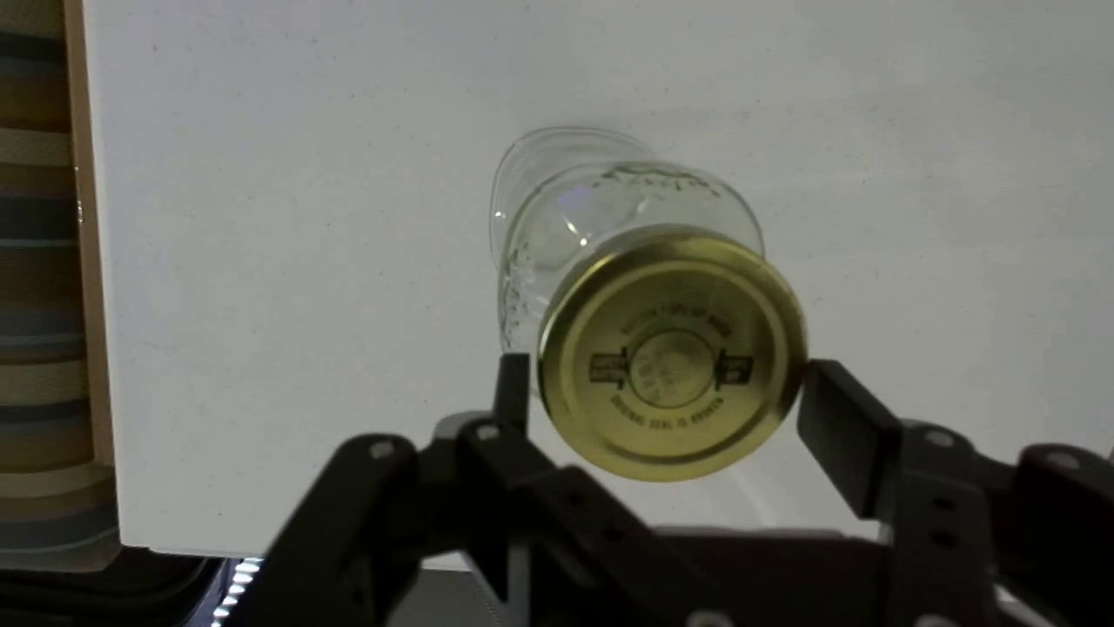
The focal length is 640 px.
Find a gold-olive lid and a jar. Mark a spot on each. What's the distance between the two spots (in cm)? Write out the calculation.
Gold-olive lid: pixel (674, 353), depth ≈ 15.7 cm
Jar: pixel (651, 310), depth ≈ 15.2 cm
Offset in the image plane ≈ 1.2 cm
Depth offset = 15.7 − 15.2 = 0.5 cm
Straight-line distance = √(offset in the image plane² + depth offset²) = √(1.2² + 0.5²) = 1.3 cm
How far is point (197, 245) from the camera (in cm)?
30.6
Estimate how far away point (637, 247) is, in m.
0.147
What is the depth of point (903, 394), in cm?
38.5
